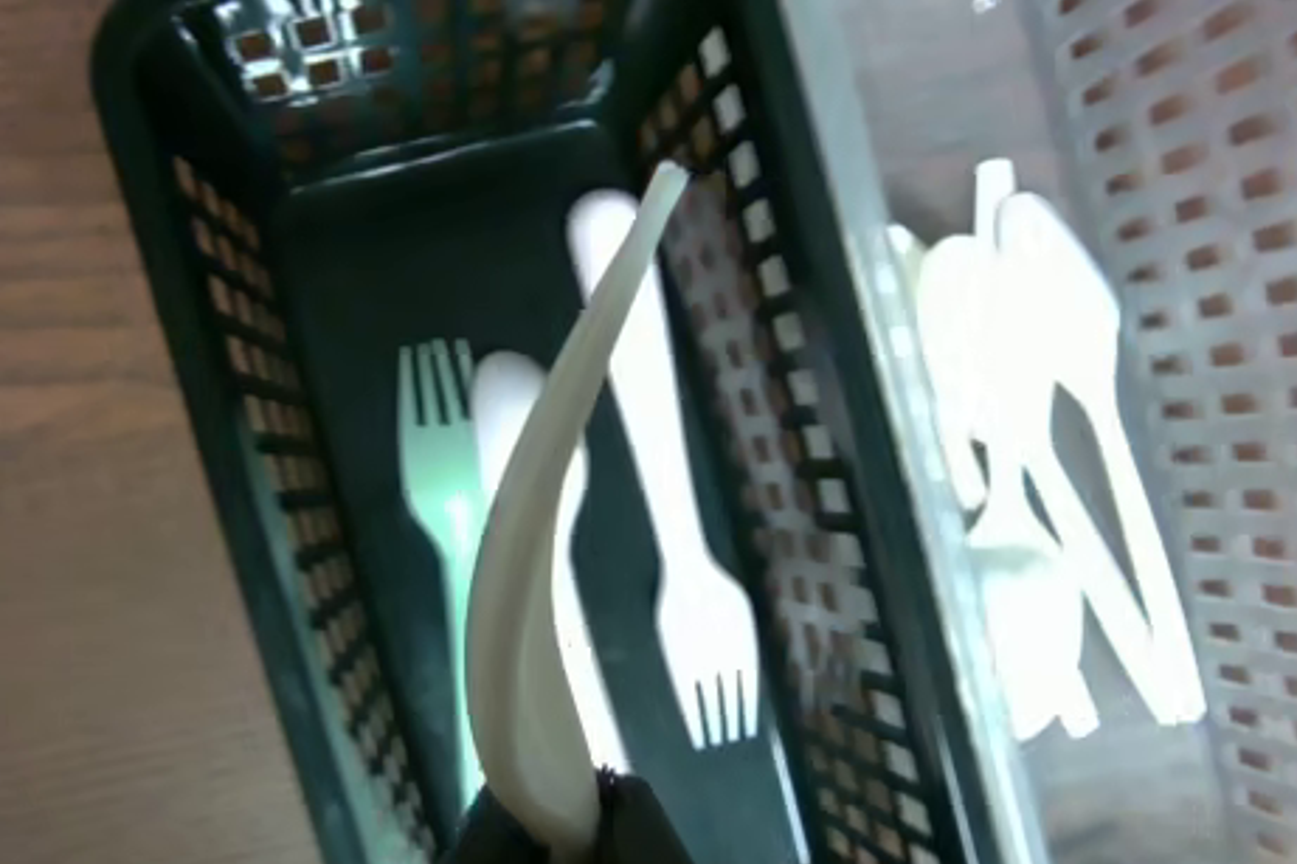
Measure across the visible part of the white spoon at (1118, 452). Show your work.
Real size ≈ 16.8 cm
Edges: (1033, 195), (1204, 711)
Size in the image = √((1204 − 1033)² + (711 − 195)²) = 544 px
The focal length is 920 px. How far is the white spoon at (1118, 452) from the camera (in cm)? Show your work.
Depth = focal length × real size / size in the image = 920 × 16.8 / 544 = 28.4 cm
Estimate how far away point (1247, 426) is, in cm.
24.1
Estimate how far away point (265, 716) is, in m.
0.253
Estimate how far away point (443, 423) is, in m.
0.249
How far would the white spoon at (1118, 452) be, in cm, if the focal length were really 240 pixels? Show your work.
Depth = focal length × real size / size in the image = 240 × 16.8 / 544 = 7.4 cm
